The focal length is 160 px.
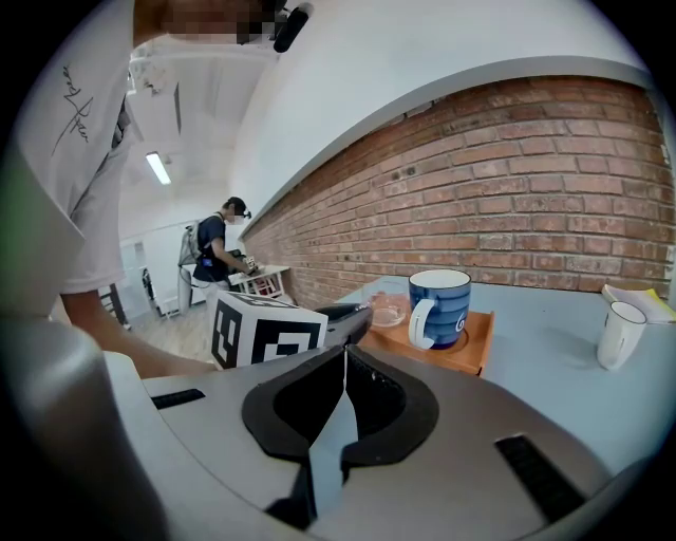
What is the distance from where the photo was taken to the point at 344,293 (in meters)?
1.063

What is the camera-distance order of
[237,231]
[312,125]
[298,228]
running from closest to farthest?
[312,125] < [298,228] < [237,231]

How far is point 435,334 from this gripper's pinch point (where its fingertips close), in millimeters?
134

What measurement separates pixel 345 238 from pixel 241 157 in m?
2.377

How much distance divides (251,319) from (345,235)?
2.810ft

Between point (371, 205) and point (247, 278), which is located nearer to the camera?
point (371, 205)

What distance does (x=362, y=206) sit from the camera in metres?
0.766

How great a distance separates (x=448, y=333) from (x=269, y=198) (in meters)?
1.567

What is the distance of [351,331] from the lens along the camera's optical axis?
0.174 meters

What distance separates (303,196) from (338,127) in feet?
2.107

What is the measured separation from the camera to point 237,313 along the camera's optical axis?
0.092 m

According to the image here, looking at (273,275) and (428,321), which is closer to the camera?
(428,321)

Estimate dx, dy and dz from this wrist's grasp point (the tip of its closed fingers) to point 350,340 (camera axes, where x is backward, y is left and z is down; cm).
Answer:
(-6.7, -1.3, 2.9)

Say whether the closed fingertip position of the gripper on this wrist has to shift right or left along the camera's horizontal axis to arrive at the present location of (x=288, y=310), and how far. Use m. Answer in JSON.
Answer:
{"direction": "left", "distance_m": 0.034}

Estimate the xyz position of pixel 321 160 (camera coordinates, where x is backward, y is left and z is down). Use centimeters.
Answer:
(-78.2, 12.7, -60.9)

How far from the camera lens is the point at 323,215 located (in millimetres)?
1014

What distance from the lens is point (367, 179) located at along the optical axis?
69.9cm

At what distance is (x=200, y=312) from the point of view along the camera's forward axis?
268.9 cm

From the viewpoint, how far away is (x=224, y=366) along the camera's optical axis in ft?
0.295

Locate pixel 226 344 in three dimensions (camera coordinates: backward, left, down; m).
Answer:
(-0.092, 0.084, 0.054)

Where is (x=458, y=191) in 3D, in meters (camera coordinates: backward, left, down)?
(-0.442, -0.389, -0.264)

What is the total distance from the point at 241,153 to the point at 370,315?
2.928m

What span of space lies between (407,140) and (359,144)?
25.5 centimetres

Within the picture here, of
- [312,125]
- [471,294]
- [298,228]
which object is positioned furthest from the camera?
[298,228]

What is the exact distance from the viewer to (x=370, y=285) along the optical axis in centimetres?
66.4

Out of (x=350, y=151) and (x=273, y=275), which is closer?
(x=350, y=151)

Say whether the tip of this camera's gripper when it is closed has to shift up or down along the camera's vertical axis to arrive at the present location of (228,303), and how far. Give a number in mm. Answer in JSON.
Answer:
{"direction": "up", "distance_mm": 28}
